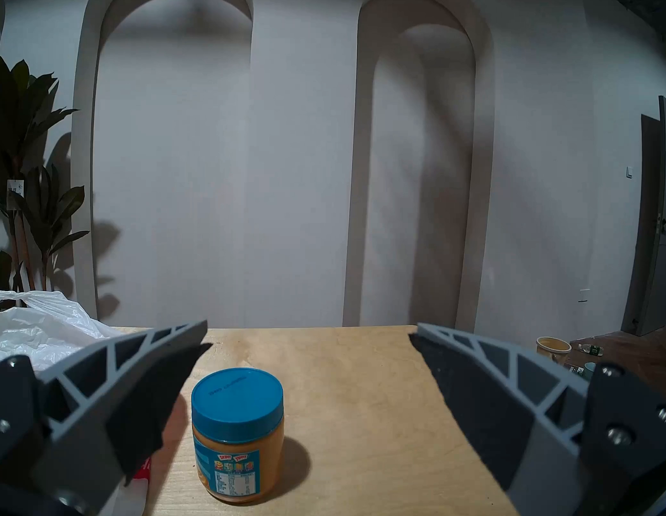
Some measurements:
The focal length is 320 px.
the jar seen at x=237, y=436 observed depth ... 0.22 metres
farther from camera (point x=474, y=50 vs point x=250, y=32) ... Point x=474, y=50
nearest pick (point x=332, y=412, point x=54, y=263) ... Point x=332, y=412
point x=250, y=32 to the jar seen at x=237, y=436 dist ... 1.79 metres
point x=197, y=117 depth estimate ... 1.45 metres
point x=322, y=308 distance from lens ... 1.58 metres
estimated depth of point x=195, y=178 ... 1.50 metres
